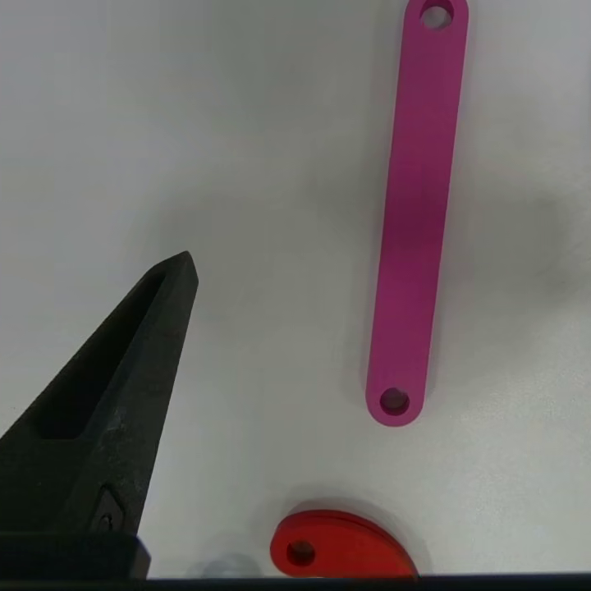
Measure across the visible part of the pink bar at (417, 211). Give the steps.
True size ≈ 1.7 cm
Edge pixels: (385, 208), (445, 215)
Size in pixels = √((445 - 385)² + (215 - 208)²) = 60 px
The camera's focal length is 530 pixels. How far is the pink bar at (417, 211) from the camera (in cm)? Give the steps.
Depth = focal length · true size / size in pixels = 530 · 1.7 / 60 = 15.0 cm
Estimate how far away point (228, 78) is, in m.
0.158
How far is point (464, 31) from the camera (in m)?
0.147
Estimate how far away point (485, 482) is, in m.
0.174
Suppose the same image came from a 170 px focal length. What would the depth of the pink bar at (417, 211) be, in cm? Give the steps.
Depth = focal length · true size / size in pixels = 170 · 1.7 / 60 = 4.8 cm
